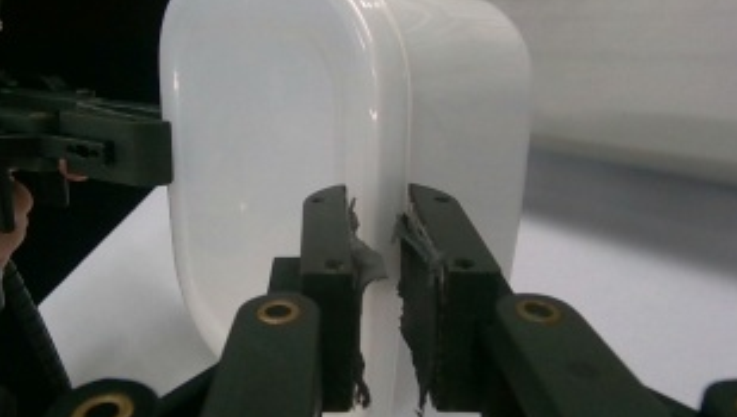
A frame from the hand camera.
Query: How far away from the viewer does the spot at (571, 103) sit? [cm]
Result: 29.9 cm
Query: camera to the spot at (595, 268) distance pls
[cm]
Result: 24.2 cm
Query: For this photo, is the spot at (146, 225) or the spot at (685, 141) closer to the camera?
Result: the spot at (685, 141)
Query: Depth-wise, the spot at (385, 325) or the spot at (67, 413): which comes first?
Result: the spot at (67, 413)
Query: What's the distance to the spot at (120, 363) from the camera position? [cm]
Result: 35.7 cm
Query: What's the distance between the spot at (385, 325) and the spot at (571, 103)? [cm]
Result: 23.7 cm
